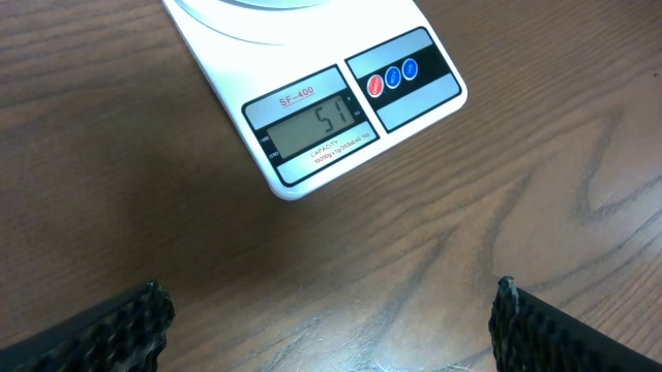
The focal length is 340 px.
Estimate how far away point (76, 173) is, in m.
0.19
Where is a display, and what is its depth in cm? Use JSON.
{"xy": [327, 118], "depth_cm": 20.4}
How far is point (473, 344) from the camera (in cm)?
19.8
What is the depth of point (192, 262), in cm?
18.5
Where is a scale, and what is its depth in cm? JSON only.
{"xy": [334, 78], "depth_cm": 21.0}
